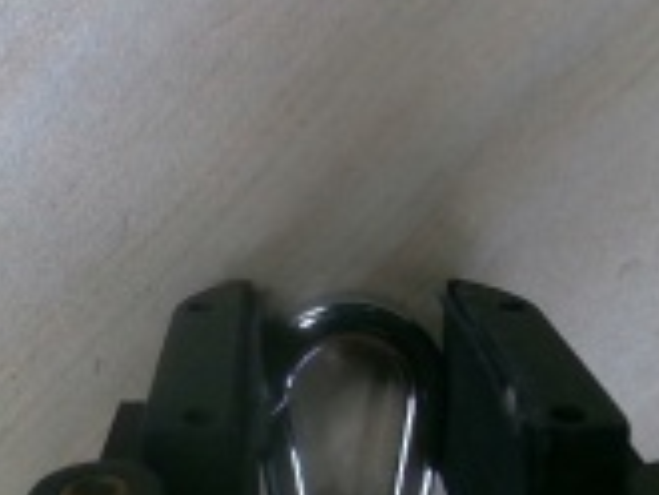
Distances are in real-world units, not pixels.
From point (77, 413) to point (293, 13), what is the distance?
0.06 m

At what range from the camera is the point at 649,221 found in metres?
0.11

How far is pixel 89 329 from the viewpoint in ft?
0.34

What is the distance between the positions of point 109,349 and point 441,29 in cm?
5.4

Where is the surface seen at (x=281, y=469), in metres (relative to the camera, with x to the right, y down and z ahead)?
(-0.005, 0.024, 0.093)

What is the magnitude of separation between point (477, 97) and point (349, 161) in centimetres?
1.6

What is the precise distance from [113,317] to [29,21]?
0.04 m

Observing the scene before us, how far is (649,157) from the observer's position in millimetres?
105

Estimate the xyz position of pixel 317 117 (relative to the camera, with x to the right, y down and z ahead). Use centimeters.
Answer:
(-0.2, -1.5, 10.0)

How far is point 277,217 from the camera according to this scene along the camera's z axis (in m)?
0.10

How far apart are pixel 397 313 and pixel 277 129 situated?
0.082ft

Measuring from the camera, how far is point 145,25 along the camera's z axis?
96 millimetres

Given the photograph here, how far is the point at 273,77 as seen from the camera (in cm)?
9.9

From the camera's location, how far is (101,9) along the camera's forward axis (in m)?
0.10

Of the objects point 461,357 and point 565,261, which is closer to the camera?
point 461,357

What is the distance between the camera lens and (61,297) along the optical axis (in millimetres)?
103

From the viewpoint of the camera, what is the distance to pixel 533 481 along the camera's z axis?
6.8 centimetres

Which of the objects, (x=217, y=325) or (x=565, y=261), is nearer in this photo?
(x=217, y=325)

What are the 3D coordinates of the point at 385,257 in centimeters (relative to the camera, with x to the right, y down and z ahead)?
(0.6, 0.1, 10.5)
